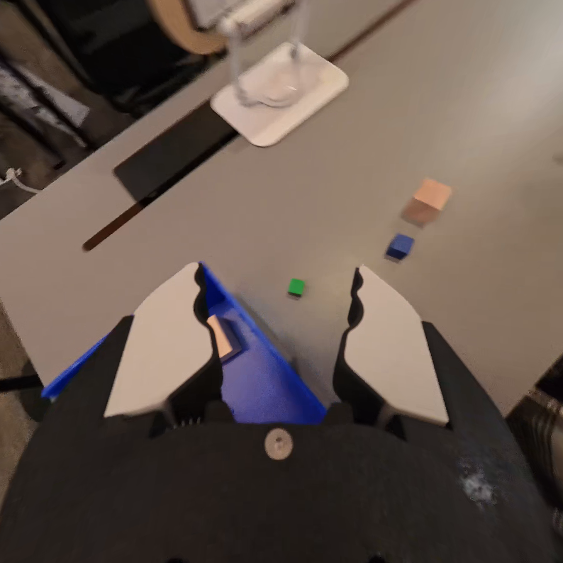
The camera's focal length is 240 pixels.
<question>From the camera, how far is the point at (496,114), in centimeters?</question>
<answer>39.6 centimeters</answer>
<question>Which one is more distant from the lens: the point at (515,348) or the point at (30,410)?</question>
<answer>The point at (30,410)</answer>
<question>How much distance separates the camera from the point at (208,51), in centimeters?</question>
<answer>29.2 centimeters</answer>
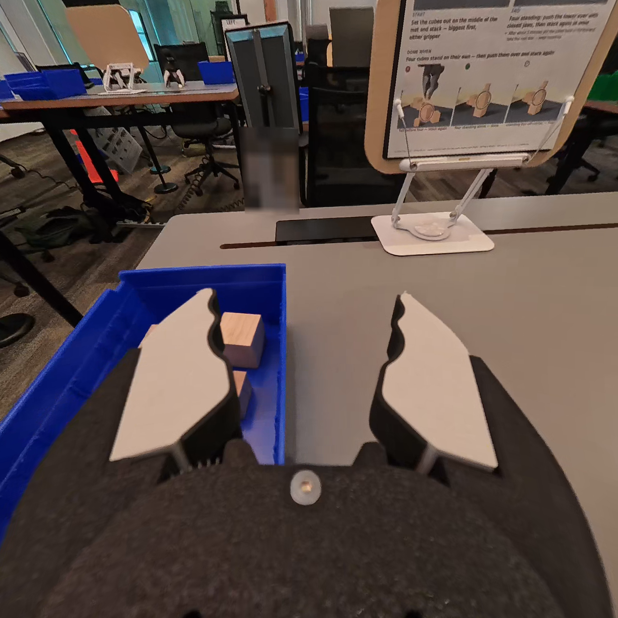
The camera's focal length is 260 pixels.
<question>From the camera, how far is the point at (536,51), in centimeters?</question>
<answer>36.4 centimeters</answer>
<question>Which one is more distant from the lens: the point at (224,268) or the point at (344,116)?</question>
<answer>The point at (344,116)</answer>
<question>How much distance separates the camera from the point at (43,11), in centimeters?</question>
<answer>386.8 centimeters</answer>
